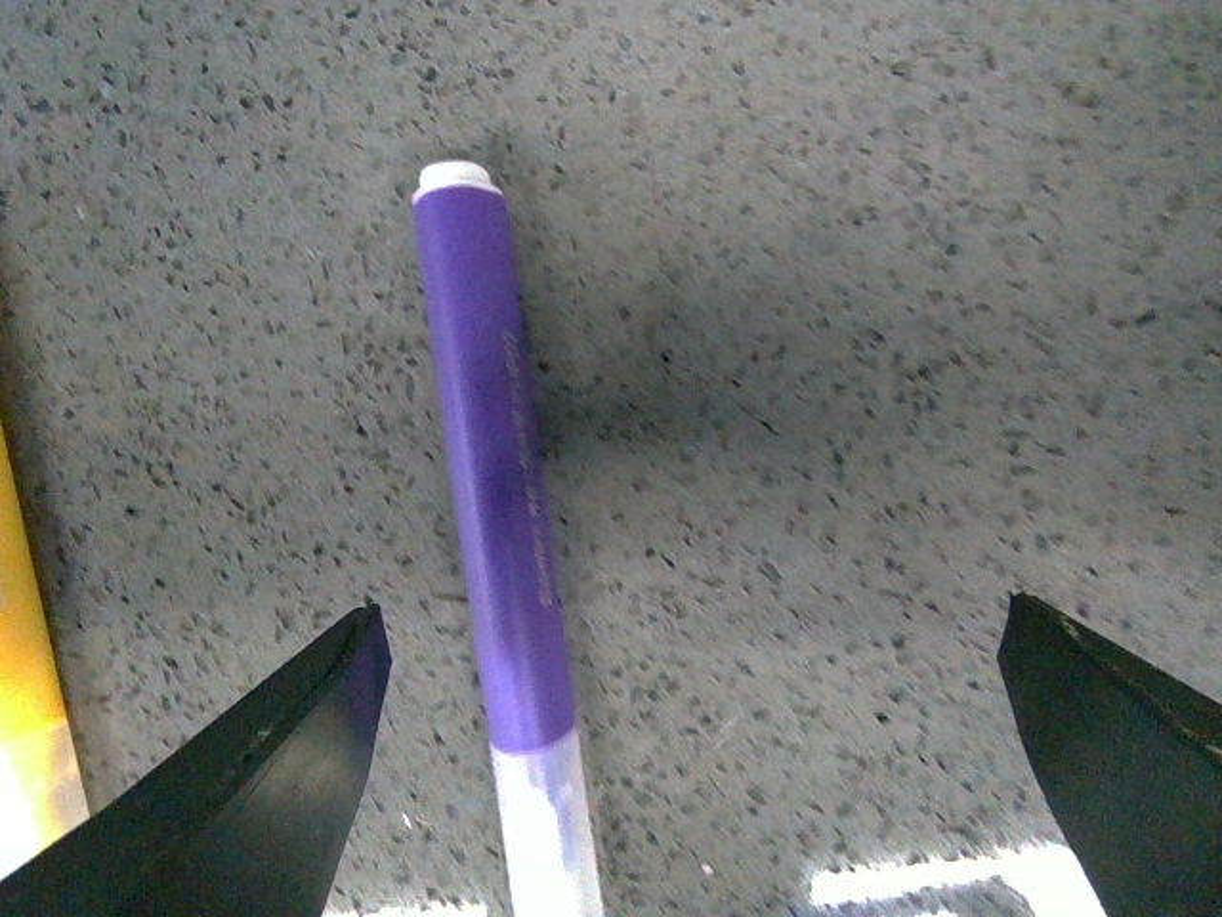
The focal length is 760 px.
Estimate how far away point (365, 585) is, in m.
0.136
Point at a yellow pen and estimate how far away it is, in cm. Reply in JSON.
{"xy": [44, 803], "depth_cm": 13.5}
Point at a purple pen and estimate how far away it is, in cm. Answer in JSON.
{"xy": [478, 325], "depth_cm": 12.1}
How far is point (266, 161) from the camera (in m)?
0.134
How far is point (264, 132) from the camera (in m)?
0.134
